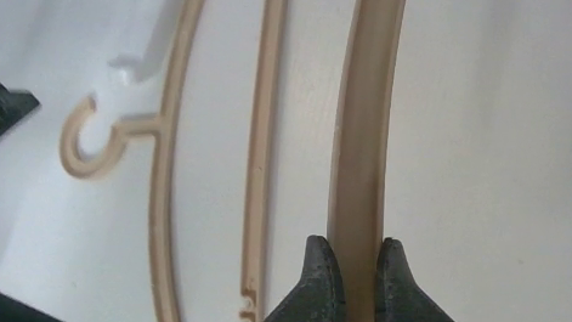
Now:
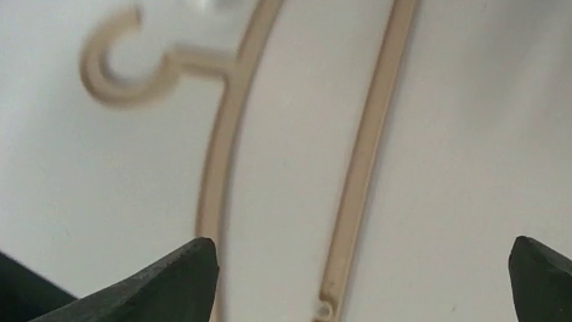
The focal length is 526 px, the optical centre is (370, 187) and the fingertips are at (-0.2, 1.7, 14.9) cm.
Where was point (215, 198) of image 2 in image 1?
[161, 234]
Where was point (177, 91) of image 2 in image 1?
[126, 154]
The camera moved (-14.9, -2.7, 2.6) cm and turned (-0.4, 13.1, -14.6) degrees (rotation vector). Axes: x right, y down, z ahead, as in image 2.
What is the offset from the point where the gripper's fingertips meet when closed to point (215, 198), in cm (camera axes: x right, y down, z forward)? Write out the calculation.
Same point in image 1: (161, 234)
Lens distortion: small
Without the rotation = (161, 234) rotated by (0.4, -13.1, 14.6) degrees = (1, 158)
Disparity in x = 1 − 215 = -214 px
Pixels from centre = 1 − 370 = -369 px
Depth = (focal length × move right − pixels from centre × move ahead) ÷ disparity = (526 × (-14.9) − (-369) × 2.6) ÷ (-214) = (-7837.4 − (-959.4)) ÷ (-214) = -6878 ÷ (-214) = 32.1 cm
Right of the camera = (x − centre x) × depth ÷ focal length = (215 − 370) × 32.1 ÷ 526 = -9.5 cm
Down from the camera = (y − centre y) × depth ÷ focal length = (198 − 187) × 32.1 ÷ 526 = 0.7 cm
Offset = (right, down, depth) − fingertips = (-9.5, 0.7, 32.1) − (-0.2, 1.7, 14.9) = (-9.3, -1.0, 17.2) cm
Would closing now pinch that exact spot? no
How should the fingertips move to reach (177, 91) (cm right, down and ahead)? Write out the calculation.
Same point in image 1: (126, 154)
Lens distortion: small
Without the rotation = (126, 154) rotated by (0.4, -13.1, 14.6) degrees = (-19, 59)
Disparity in x = -19 − 177 = -196 px
Pixels from centre = -19 − 370 = -389 px
Depth = (focal length × move right − pixels from centre × move ahead) ÷ disparity = (526 × (-14.9) − (-389) × 2.6) ÷ (-196) = (-7837.4 − (-1011.4)) ÷ (-196) = -6826 ÷ (-196) = 34.8 cm
Right of the camera = (x − centre x) × depth ÷ focal length = (177 − 370) × 34.8 ÷ 526 = -12.8 cm
Down from the camera = (y − centre y) × depth ÷ focal length = (91 − 187) × 34.8 ÷ 526 = -6.4 cm
Offset = (right, down, depth) − fingertips = (-12.8, -6.4, 34.8) − (-0.2, 1.7, 14.9) = (-12.6, -8.1, 19.9) cm
Would closing now pinch that exact spot? no
